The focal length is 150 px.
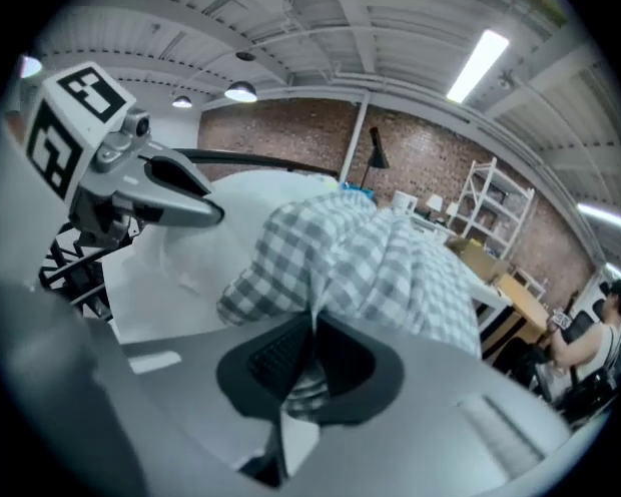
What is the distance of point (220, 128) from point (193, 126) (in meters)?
1.586

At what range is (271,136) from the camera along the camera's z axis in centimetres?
301.7

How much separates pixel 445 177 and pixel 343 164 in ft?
6.173

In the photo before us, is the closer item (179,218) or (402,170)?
(179,218)

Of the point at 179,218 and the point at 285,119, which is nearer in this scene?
the point at 179,218

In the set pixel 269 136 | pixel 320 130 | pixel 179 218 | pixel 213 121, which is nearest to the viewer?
pixel 179 218

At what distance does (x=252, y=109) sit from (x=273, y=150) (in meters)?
1.459

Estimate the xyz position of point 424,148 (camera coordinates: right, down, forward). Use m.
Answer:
(1.931, -1.674, 1.884)

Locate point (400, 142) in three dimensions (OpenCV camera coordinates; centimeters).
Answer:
(155.0, -181.5, 203.0)

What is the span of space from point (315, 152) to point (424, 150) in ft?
6.775

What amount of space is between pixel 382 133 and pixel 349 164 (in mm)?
838

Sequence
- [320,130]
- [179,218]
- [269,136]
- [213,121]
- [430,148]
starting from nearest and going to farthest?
[179,218] < [430,148] < [320,130] < [269,136] < [213,121]

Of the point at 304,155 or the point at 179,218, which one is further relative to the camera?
the point at 304,155

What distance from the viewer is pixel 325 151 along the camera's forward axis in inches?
105.16

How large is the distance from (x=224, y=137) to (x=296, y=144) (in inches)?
108.02

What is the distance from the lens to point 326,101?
2.231m

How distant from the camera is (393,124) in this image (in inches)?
76.63

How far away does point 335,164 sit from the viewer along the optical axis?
2.694 meters

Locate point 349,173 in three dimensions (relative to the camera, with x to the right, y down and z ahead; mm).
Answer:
(734, -1420, 2637)

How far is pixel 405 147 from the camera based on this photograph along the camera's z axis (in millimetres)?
2026

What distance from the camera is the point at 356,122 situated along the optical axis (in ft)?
7.231

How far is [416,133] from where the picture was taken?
184.0 centimetres

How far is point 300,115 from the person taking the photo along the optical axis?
2.551 m
